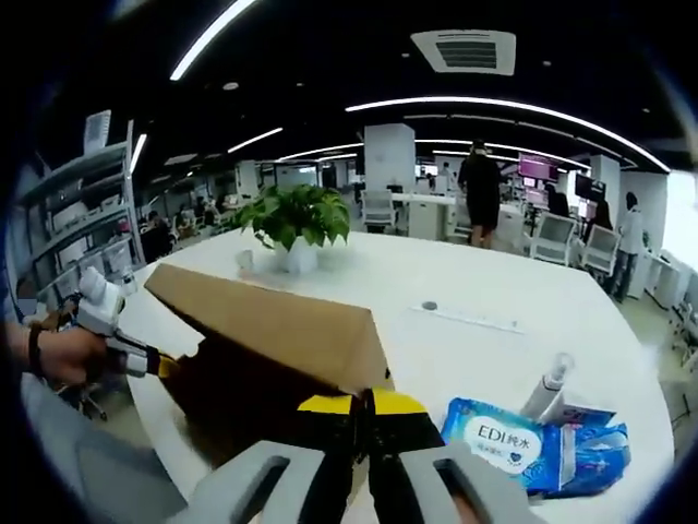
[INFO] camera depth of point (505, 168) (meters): 4.68
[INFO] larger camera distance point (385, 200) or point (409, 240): point (385, 200)
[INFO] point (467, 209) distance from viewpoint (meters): 2.62
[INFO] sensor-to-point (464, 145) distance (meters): 5.08
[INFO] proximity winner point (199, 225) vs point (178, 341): point (178, 341)
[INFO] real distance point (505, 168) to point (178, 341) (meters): 6.79
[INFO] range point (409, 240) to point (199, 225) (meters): 5.77
